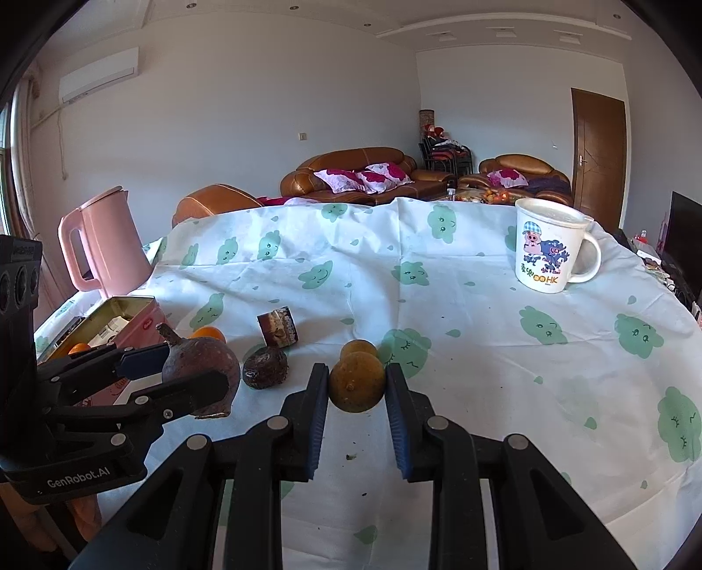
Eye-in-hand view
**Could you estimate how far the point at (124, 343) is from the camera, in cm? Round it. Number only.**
20

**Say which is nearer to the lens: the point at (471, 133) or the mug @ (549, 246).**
mug @ (549, 246)

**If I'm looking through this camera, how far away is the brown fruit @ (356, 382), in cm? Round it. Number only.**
11

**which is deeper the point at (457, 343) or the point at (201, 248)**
point at (201, 248)

